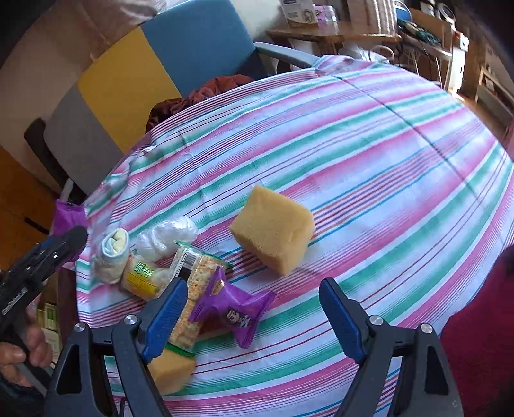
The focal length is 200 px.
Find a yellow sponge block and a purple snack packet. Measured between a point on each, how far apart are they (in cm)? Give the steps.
Yellow sponge block: pixel (273, 227), depth ≈ 16.4 cm
Purple snack packet: pixel (240, 310), depth ≈ 14.5 cm
Offset across the image ≈ 7.0 cm
Depth offset = 16.4 - 14.5 = 1.9 cm
Total distance = sqrt(offset across the image^2 + depth offset^2) = sqrt(7.0^2 + 1.9^2) = 7.3 cm
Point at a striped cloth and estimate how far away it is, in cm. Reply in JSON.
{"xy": [405, 183], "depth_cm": 17.4}
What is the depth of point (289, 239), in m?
0.157
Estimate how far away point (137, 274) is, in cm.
19.8
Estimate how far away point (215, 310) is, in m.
0.146
